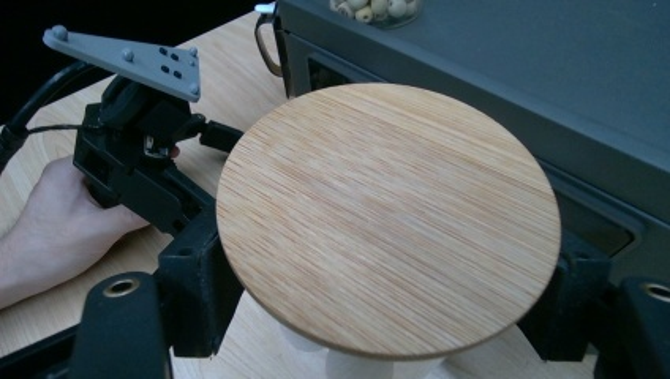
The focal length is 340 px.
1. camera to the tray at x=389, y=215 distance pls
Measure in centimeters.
The tray at x=389, y=215 sits about 6.6 cm away.
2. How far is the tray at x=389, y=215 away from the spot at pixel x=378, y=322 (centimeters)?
Looks like 2.0 cm.
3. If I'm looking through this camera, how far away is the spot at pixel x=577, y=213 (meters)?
I'd estimate 0.143 m.
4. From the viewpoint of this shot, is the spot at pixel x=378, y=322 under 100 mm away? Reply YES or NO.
YES.
